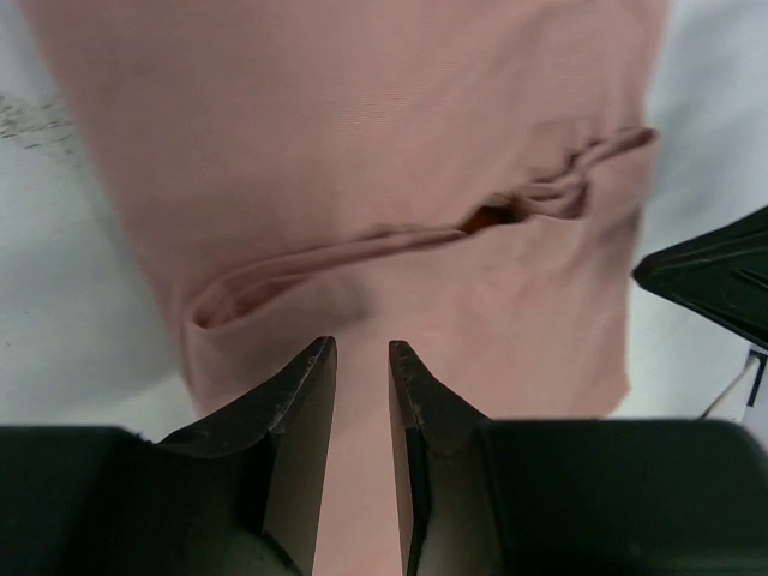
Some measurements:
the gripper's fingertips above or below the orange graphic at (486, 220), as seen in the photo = below
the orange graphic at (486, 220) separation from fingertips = 9.3 cm
